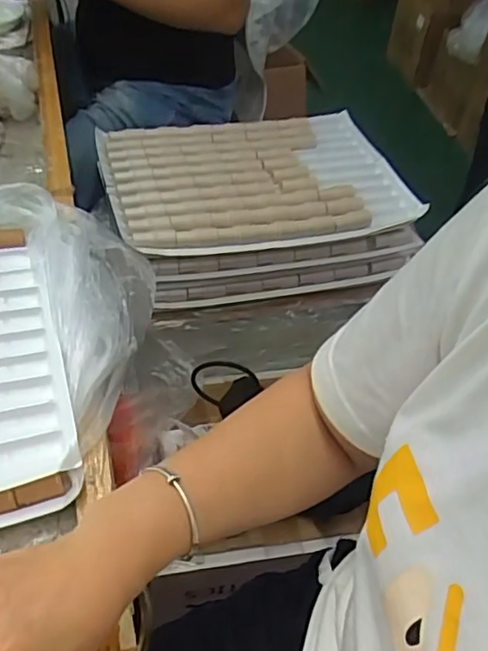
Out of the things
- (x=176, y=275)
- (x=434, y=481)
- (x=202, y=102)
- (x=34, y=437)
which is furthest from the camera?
(x=202, y=102)

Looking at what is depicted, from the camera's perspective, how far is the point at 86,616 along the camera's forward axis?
0.30 metres

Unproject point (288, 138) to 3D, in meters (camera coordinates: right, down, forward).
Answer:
(0.073, -0.309, 1.011)

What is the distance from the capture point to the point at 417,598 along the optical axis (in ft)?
0.80

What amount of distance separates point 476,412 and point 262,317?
2.248 ft

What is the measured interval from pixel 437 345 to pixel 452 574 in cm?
9.9

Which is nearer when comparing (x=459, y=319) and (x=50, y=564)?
(x=459, y=319)

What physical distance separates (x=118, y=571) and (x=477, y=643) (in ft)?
0.60

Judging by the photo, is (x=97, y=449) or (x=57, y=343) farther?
(x=57, y=343)

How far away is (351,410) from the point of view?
1.180 feet

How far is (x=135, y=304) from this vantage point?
578 mm

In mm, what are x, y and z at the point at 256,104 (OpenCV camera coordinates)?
(26, -495, 1373)

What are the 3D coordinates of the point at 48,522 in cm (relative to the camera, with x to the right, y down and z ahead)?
(-14.4, 14.5, 42.6)

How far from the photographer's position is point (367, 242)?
0.91m

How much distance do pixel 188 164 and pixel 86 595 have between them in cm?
73.8

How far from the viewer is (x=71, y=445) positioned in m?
0.43

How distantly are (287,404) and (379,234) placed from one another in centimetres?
54.9

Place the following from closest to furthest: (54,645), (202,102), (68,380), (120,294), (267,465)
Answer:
(54,645) → (267,465) → (68,380) → (120,294) → (202,102)

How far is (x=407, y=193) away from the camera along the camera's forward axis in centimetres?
94.5

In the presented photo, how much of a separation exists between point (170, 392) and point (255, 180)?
1.188 feet

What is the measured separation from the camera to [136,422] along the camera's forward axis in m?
0.72

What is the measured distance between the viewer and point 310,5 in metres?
1.68

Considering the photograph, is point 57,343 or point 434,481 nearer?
point 434,481
